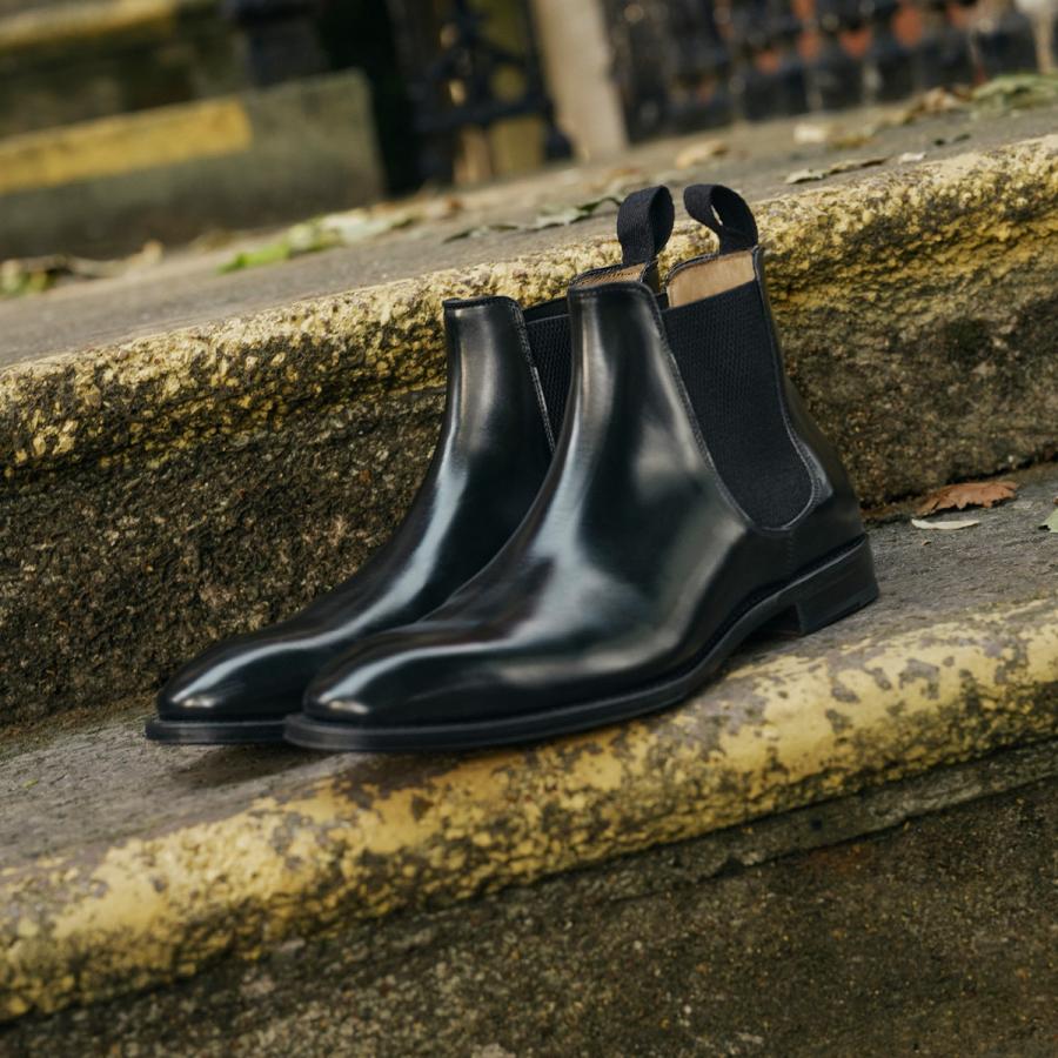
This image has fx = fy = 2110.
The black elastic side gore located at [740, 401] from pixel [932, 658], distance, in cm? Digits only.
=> 15.0
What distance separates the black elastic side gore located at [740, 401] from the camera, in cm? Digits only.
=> 96.6
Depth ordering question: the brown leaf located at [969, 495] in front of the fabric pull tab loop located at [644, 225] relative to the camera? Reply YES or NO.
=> NO.
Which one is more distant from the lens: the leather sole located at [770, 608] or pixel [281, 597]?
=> pixel [281, 597]
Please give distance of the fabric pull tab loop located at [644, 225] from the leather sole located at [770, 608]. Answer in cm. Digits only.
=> 19.0
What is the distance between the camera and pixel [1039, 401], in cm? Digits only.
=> 116.1
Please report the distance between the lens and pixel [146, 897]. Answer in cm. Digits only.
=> 85.4
